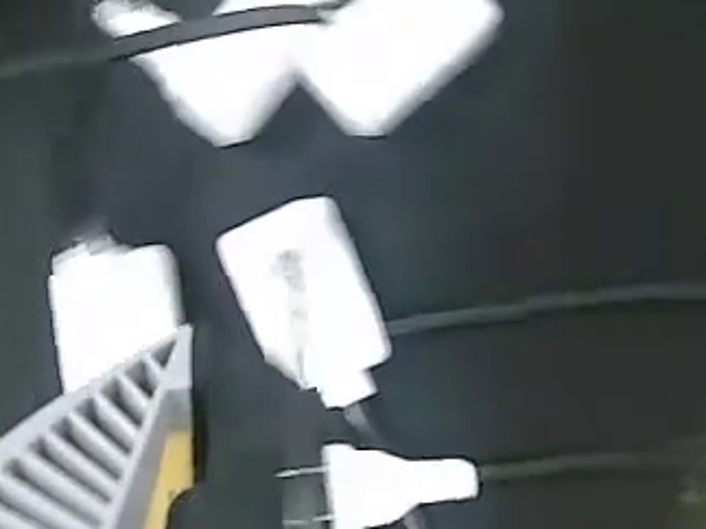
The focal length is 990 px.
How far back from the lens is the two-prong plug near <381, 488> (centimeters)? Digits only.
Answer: 27.5
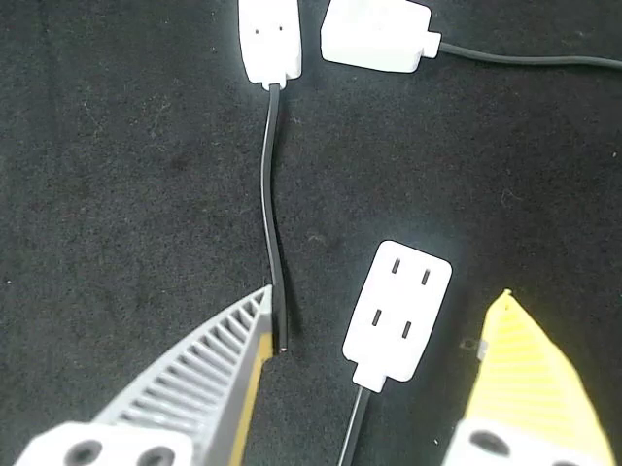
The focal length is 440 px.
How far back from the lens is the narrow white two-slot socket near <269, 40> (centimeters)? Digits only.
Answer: 20.5
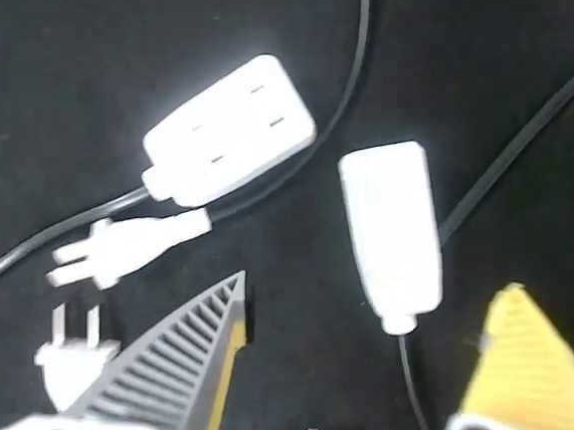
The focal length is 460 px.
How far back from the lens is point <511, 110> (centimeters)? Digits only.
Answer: 15.4
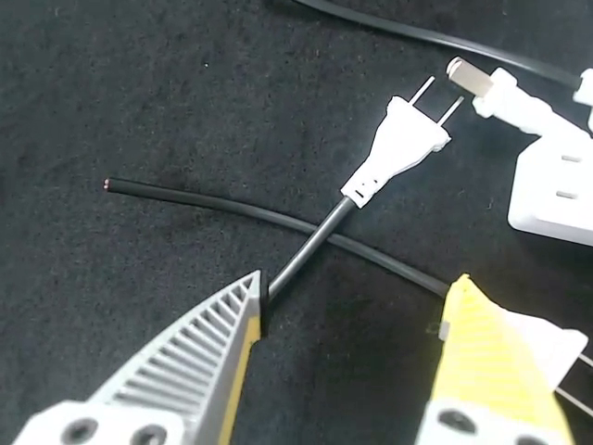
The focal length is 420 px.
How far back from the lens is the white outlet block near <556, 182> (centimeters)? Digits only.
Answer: 12.6
